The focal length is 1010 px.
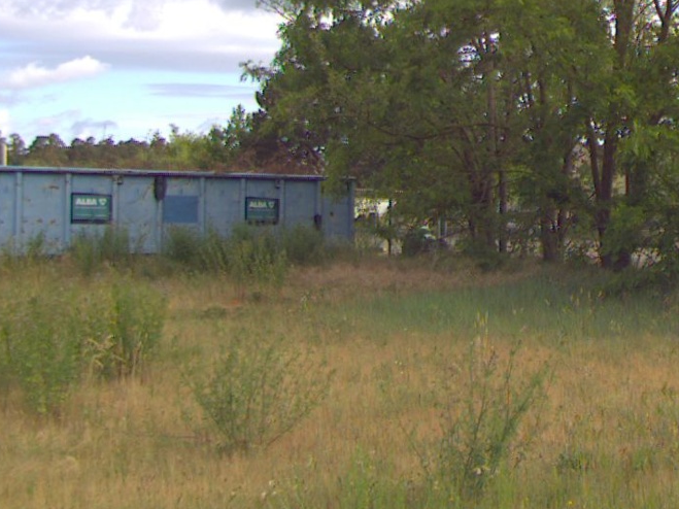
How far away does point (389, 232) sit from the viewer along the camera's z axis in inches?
679

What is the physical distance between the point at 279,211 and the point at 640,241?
334 inches

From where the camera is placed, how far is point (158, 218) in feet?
60.2

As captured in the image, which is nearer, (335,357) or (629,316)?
(335,357)

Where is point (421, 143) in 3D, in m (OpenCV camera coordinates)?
(1.56, -1.99, 18.90)

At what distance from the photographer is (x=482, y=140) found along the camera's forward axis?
1624cm

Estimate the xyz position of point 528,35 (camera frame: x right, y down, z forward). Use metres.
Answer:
(2.08, -2.33, 10.97)

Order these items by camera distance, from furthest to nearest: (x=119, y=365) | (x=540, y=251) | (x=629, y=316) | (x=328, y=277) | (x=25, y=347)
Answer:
(x=540, y=251), (x=328, y=277), (x=629, y=316), (x=119, y=365), (x=25, y=347)

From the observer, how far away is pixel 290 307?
41.2 feet

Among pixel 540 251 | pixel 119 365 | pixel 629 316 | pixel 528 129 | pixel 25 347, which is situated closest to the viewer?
pixel 25 347

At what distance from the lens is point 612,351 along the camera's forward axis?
9.34 m

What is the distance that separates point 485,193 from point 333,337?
8.20 metres

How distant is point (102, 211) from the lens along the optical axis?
58.6 ft

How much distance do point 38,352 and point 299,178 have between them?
38.0 feet

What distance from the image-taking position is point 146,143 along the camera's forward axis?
19410mm

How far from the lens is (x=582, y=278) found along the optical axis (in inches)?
487

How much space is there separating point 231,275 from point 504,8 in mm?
5060

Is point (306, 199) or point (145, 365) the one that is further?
point (306, 199)

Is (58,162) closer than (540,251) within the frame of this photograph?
No

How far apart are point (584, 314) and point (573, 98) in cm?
363

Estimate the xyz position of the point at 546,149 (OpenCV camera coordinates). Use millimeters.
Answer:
(2872, -1389, 13800)

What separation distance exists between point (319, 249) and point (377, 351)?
272 inches

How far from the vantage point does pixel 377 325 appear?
35.5 ft
